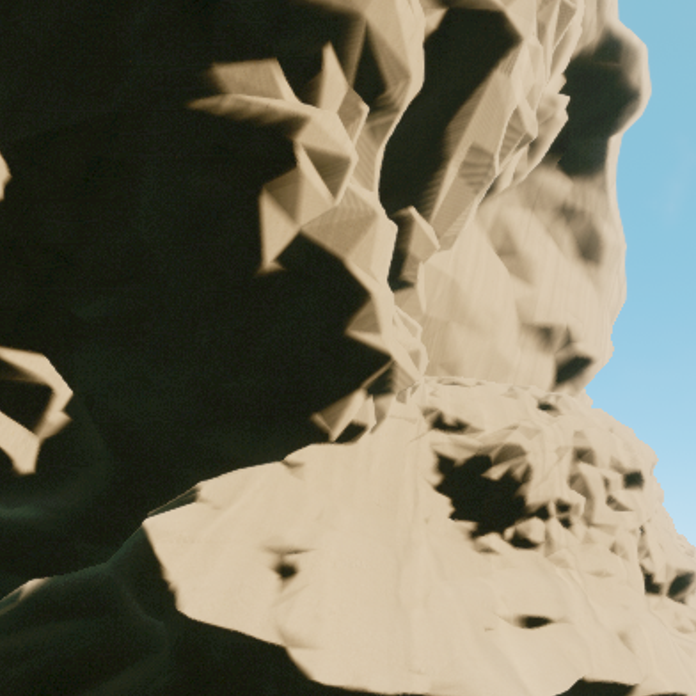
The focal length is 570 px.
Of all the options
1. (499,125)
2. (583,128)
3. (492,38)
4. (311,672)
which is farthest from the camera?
(583,128)

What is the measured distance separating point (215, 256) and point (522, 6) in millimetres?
10899

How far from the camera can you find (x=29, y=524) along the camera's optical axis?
490 inches

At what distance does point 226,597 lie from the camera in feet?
23.0

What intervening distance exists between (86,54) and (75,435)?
6624 mm

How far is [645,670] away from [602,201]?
24.0 m

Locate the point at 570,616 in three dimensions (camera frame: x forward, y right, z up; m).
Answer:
(8.97, 3.75, -4.50)

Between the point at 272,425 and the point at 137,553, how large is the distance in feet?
13.1

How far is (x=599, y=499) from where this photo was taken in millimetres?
13017

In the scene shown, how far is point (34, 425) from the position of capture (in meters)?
10.1

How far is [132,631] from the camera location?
8.30 metres

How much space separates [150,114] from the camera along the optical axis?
11.0m

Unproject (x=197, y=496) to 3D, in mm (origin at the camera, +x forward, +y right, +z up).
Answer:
(9666, -2349, -2421)

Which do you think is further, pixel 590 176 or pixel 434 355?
pixel 590 176

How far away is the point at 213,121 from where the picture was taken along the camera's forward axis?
1092 cm

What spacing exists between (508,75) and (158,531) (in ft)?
47.4

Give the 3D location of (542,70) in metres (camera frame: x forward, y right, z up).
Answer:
(18.64, 6.67, 9.42)

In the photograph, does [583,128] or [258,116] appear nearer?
[258,116]

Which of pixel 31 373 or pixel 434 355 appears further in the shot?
pixel 434 355

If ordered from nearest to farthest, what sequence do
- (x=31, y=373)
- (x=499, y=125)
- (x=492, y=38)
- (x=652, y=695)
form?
(x=652, y=695), (x=31, y=373), (x=492, y=38), (x=499, y=125)

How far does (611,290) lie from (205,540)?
87.2 feet

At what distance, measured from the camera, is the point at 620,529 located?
40.9 ft

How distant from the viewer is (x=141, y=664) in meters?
7.42
